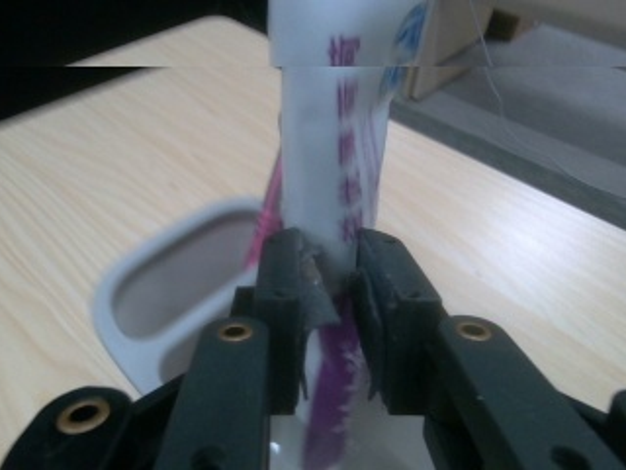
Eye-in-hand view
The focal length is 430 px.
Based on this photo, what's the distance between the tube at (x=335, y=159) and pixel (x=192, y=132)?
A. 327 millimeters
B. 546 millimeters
A
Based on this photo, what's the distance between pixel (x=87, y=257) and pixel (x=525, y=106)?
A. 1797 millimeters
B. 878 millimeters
A
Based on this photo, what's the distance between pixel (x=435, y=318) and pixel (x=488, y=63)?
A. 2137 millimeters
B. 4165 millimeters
A
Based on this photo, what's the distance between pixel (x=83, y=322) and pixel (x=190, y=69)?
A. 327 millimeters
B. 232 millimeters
A
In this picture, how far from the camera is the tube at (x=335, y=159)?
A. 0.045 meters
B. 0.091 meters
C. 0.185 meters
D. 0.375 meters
B
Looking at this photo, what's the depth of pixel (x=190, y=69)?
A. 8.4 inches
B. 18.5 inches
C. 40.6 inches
B
